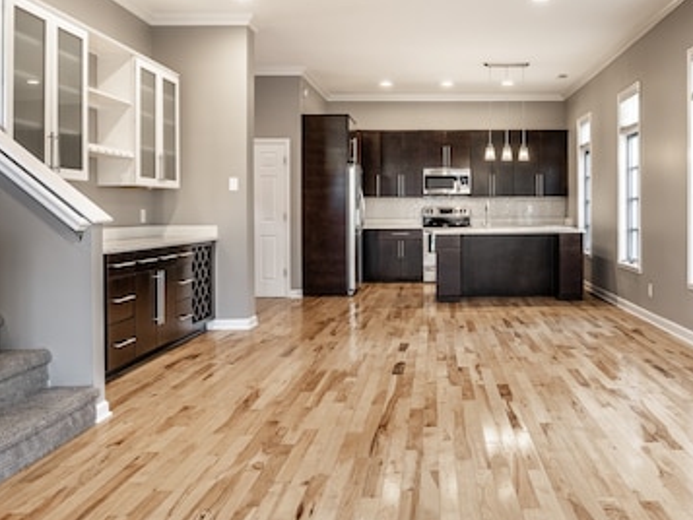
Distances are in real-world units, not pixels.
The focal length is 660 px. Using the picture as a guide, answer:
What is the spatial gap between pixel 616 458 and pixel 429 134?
25.7ft

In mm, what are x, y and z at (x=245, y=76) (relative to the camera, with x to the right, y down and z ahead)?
(-919, -1721, 6278)

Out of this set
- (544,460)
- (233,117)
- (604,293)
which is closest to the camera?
(544,460)

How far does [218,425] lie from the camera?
3.53m

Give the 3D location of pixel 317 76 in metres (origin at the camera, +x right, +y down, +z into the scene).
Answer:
(-0.37, -2.50, 8.99)

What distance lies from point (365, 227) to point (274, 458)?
7.24 m

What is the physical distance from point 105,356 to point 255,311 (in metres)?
2.57

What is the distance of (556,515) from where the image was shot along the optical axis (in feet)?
7.49

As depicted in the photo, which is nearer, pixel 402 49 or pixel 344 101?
pixel 402 49

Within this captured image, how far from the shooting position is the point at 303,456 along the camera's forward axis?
119 inches

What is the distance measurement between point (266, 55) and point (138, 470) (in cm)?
578

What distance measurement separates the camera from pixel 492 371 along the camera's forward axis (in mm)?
4400

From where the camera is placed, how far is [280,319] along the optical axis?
22.9 ft

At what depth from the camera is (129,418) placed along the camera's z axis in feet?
12.4

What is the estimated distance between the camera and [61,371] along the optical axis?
3774mm

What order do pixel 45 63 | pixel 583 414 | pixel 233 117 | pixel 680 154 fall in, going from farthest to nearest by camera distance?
pixel 233 117 > pixel 680 154 > pixel 45 63 > pixel 583 414

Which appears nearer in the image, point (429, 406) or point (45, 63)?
point (429, 406)

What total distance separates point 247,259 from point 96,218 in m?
2.70

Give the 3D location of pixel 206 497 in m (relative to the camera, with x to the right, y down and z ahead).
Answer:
(-0.51, 0.89, 2.66)

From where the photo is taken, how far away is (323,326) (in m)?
6.41

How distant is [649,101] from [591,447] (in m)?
4.18

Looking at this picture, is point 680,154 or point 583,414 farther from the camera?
point 680,154

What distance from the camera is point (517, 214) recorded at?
10.2 metres
